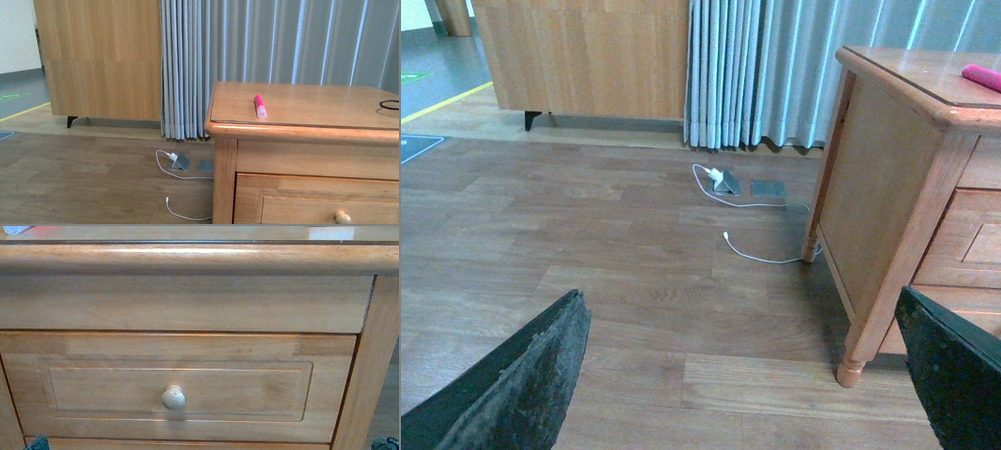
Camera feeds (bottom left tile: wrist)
**From the jaws, how far left or right is the round pale knob at x=173, y=399 in mm? Format: JSON Use signs: + is right.**
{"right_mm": -11}

**Along the approach direction, how far must the gripper still advance to reach the round pale knob at x=173, y=399 in mm? Format: JSON**
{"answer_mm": 271}

